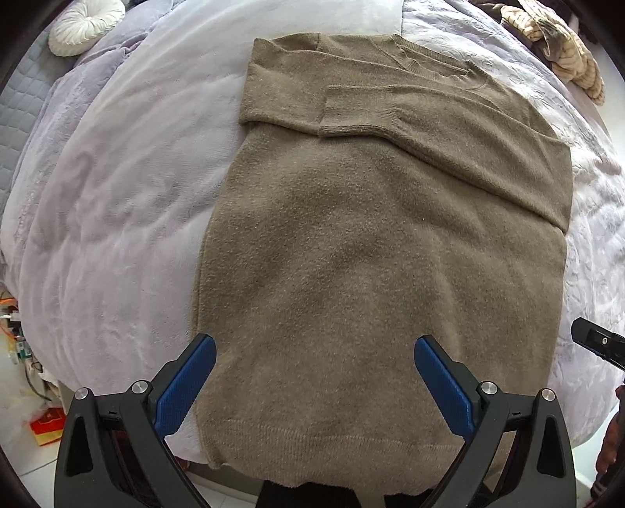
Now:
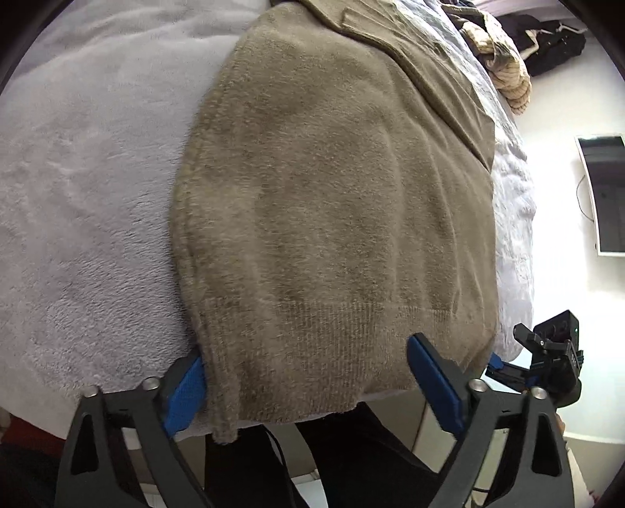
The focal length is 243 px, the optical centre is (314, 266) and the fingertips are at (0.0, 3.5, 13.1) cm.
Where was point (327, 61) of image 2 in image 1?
[287, 212]
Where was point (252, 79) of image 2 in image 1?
[216, 275]
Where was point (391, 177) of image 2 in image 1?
[355, 331]
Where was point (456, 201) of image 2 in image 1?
[483, 313]
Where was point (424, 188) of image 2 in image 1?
[419, 320]
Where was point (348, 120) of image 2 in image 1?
[310, 280]
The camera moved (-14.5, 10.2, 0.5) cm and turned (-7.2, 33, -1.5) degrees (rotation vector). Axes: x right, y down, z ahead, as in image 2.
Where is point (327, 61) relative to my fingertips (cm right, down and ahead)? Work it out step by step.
Same point in image 1: (287, 212)
Lens distortion: noticeable, but triangulation still works here
With the camera's turn undone = (287, 212) rotated by (7.2, -33, 1.5) degrees = (112, 154)
Disparity in x = 112 - 327 = -215 px
Pixels from centre = 112 - 314 = -202 px
Depth = (focal length * move right - pixels from centre * move ahead) / disparity = (243 * (-14.5) - (-202) * 0.5) / (-215) = (-3523.5 - (-101)) / (-215) = -3422.5 / (-215) = 15.9 cm
Right of the camera ~ 1.2 cm
Down from the camera ~ -18.4 cm
Offset = (right, down, depth) - fingertips = (1.2, -18.4, 15.9) - (0.0, 3.5, 13.1) = (1.2, -21.9, 2.8) cm
Would the fingertips close on that exact spot? no
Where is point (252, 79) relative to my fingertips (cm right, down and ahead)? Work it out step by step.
Same point in image 1: (216, 275)
Lens distortion: noticeable, but triangulation still works here
With the camera's turn undone = (216, 275) rotated by (7.2, -33, 1.5) degrees = (-34, 233)
Disparity in x = -34 - 252 = -286 px
Pixels from centre = -34 - 314 = -348 px
Depth = (focal length * move right - pixels from centre * move ahead) / disparity = (243 * (-14.5) - (-348) * 0.5) / (-286) = (-3523.5 - (-174)) / (-286) = -3349.5 / (-286) = 11.7 cm
Right of the camera ~ -4.0 cm
Down from the camera ~ -12.0 cm
Offset = (right, down, depth) - fingertips = (-4.0, -12.0, 11.7) - (0.0, 3.5, 13.1) = (-4.0, -15.5, -1.4) cm
Would the fingertips close on that exact spot? no
